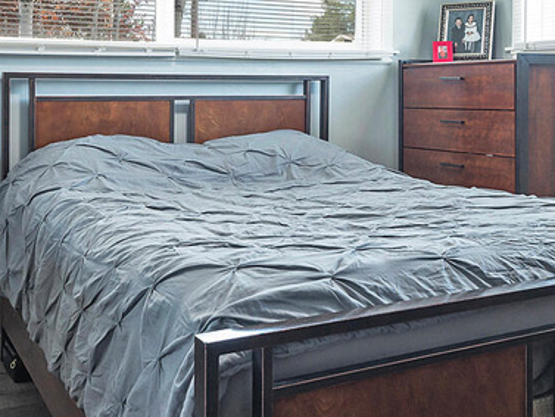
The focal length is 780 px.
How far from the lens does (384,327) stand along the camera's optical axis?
1.53 meters

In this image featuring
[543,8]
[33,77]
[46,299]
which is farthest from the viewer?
[543,8]

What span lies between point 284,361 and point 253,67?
251 centimetres

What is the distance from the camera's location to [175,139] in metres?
3.58

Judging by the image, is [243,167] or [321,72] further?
[321,72]

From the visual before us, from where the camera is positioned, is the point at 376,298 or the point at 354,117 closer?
the point at 376,298

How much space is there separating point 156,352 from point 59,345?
2.06 ft

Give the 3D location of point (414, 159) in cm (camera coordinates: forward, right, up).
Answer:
(411, 72, 26)

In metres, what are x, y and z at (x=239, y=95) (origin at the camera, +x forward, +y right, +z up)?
(3.71, -0.18, 0.55)

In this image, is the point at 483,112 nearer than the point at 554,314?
No

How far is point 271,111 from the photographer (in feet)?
12.4

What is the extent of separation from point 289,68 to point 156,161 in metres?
1.06

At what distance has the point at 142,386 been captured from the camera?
5.00 ft

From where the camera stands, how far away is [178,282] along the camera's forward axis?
1583 mm

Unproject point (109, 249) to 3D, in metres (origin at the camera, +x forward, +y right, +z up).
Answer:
(1.93, -0.41, -0.09)

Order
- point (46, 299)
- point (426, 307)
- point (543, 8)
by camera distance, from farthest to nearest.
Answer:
point (543, 8) > point (46, 299) > point (426, 307)

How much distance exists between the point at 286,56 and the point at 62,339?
7.12 feet

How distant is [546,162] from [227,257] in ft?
7.46

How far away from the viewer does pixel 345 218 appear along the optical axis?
2369 millimetres

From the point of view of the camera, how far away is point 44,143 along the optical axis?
3.27 metres

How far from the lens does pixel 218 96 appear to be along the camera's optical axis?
12.0 feet

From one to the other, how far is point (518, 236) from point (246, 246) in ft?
2.17

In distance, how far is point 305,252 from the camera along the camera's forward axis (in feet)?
5.89
